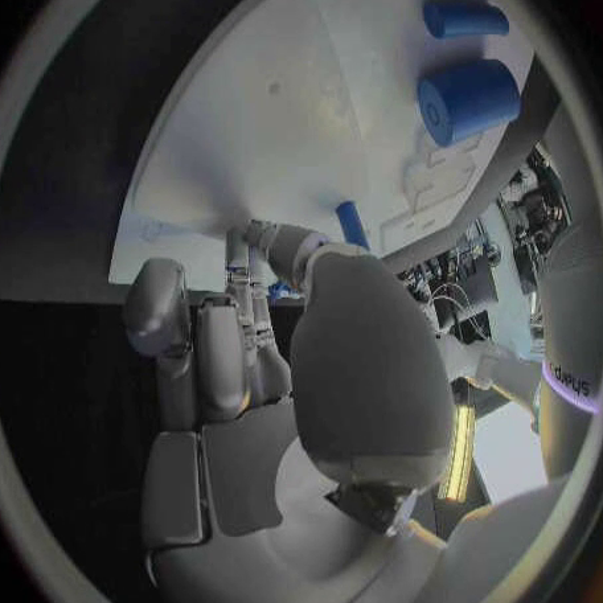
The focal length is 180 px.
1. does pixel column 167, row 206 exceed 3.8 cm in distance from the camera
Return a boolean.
true
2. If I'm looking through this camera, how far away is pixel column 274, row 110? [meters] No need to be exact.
~0.06 m
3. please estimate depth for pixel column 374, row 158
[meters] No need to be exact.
~0.10 m
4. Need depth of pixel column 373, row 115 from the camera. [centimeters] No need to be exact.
~7 cm
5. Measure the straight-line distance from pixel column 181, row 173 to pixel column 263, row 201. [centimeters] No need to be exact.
~5 cm
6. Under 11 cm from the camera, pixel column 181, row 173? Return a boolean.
true
